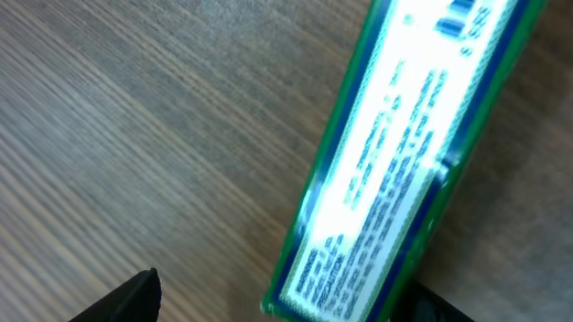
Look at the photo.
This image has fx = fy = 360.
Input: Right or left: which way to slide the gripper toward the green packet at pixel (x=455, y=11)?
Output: right
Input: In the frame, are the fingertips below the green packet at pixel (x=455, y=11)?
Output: yes
